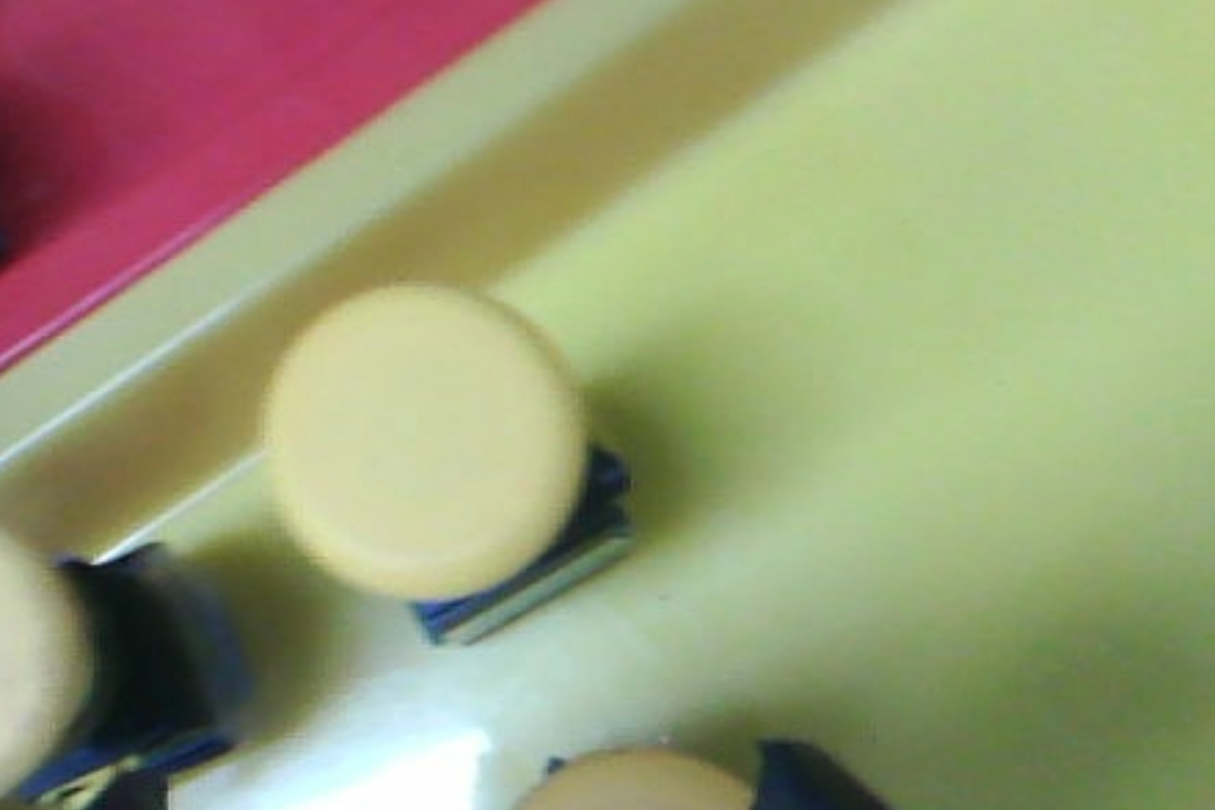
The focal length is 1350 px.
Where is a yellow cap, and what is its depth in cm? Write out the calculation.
Pixel: (425, 428)
Edges: (265, 442), (585, 442)
Apparent size = 585 - 265 = 320 px
Real size ≈ 3.8 cm
Distance = focal length × real size / apparent size = 1350 × 3.8 / 320 = 16.0 cm
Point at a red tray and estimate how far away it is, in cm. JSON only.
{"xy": [150, 34], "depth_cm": 26.3}
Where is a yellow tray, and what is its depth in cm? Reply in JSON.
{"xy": [910, 191], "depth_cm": 23.1}
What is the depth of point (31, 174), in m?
0.262
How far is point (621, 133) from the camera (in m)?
0.229
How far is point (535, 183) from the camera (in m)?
0.228
